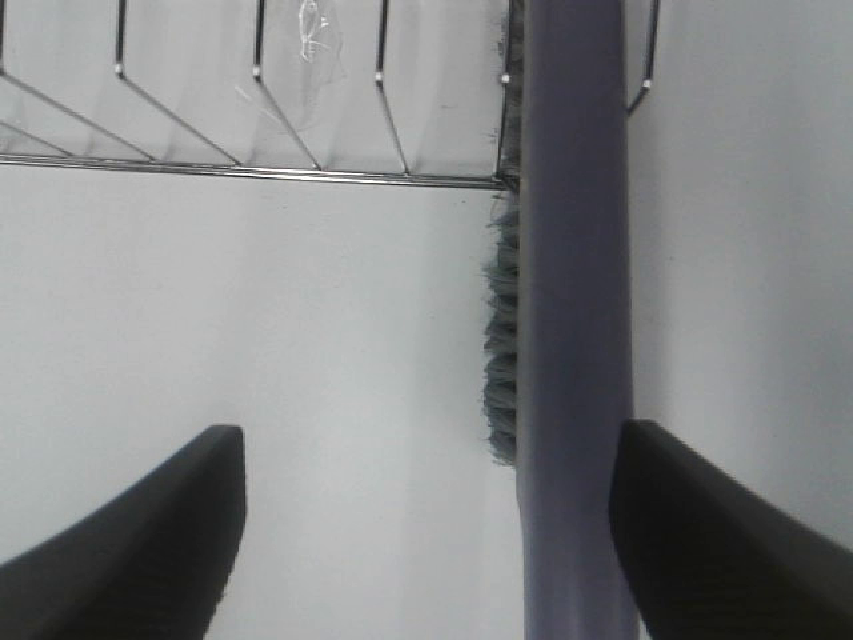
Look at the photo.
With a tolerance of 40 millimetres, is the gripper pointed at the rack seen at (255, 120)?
Nope

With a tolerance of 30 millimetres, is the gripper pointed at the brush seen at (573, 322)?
Nope

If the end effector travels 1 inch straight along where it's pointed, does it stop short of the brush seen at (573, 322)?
Yep

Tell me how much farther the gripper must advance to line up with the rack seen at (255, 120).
22.8 centimetres

